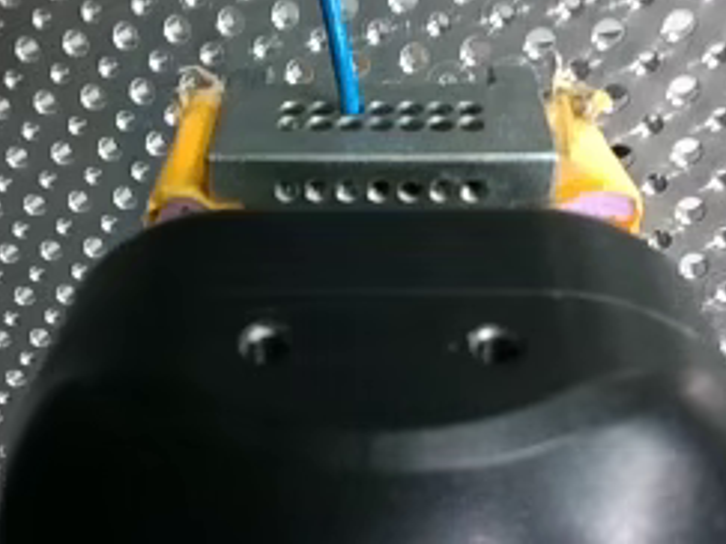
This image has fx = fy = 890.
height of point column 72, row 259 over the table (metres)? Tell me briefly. Its height is 0.000 metres.
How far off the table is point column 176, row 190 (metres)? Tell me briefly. It's 0.177 metres up.
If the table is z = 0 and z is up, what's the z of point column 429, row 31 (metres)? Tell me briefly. Its height is 0.000 metres.
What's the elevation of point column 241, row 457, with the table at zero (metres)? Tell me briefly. It's 0.227 metres up.
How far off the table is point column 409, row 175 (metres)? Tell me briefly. It's 0.172 metres up.
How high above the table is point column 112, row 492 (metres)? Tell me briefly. Its height is 0.229 metres.
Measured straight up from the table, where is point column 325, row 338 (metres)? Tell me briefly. Its height is 0.215 metres.
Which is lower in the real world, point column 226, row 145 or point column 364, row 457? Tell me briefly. Point column 226, row 145 is lower.
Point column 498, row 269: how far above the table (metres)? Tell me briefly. It's 0.202 metres up.
